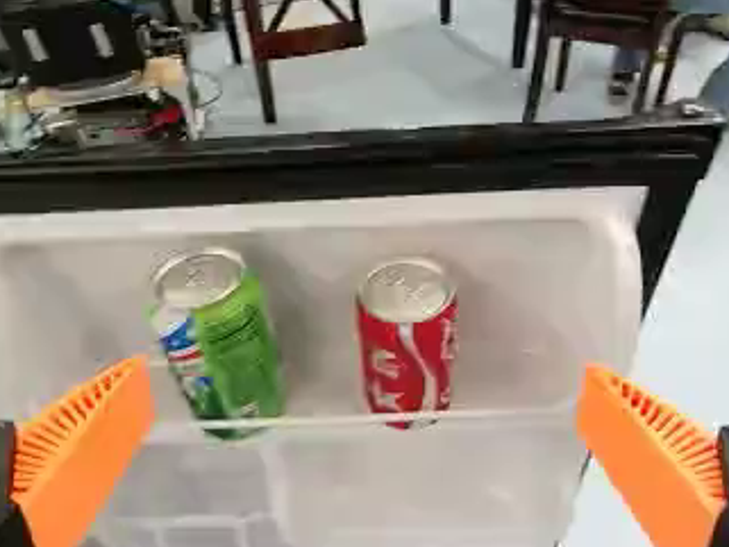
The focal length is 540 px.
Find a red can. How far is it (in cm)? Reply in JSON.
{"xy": [407, 293], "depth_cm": 29.8}
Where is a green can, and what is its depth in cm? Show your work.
Pixel: (210, 321)
Edges: (169, 357), (272, 329)
Span in the image = √((272 - 169)² + (357 - 329)²) = 107 px
Real span ≈ 5.7 cm
Distance = focal length · real span / span in the image = 540 · 5.7 / 107 = 28.8 cm
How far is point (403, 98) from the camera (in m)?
2.226
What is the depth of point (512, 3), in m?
3.183
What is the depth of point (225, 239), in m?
0.315
